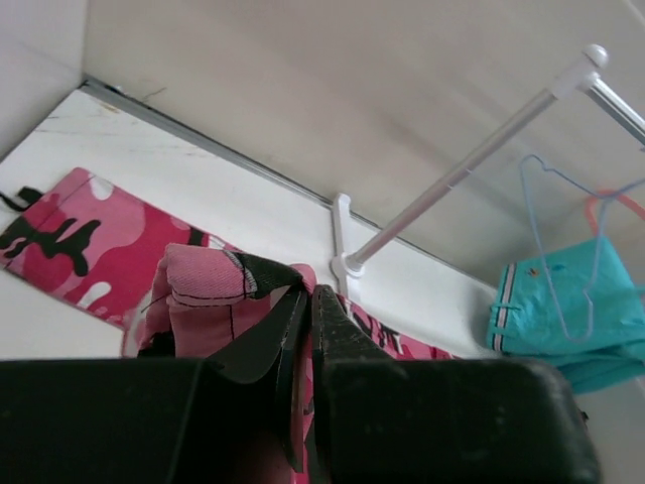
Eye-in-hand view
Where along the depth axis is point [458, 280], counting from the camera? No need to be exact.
roughly 93 cm
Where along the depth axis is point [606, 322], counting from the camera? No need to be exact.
roughly 69 cm
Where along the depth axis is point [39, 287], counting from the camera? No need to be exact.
roughly 44 cm
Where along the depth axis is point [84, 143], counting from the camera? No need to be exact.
roughly 59 cm
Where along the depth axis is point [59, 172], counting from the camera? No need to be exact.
roughly 54 cm
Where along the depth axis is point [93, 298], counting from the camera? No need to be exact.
roughly 46 cm
